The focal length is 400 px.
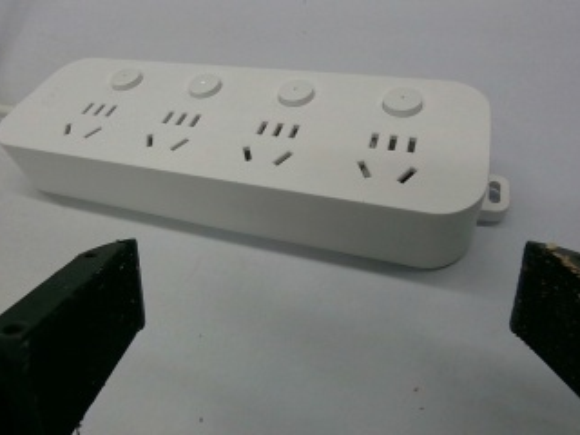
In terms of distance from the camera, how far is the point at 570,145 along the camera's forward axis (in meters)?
0.17

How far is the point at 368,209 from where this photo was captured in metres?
0.13

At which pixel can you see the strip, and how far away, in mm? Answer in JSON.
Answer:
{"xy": [256, 149], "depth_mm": 146}

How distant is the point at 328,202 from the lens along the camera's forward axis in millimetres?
131

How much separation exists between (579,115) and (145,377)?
21.3 centimetres

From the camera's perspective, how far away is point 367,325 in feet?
0.44

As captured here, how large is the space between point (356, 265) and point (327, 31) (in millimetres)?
160

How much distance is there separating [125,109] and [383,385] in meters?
0.15

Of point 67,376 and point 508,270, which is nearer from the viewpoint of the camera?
point 67,376

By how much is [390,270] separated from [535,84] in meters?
0.13

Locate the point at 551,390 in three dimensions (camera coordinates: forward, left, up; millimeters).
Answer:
(116, -77, -51)

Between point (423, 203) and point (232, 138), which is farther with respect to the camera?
point (232, 138)

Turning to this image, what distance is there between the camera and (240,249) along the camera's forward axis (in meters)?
0.16

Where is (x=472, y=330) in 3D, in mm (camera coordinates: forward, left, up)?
(129, -60, -37)

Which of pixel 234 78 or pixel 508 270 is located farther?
pixel 234 78

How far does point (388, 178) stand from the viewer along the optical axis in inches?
5.13

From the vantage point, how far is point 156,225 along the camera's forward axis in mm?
173

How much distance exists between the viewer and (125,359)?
138 millimetres
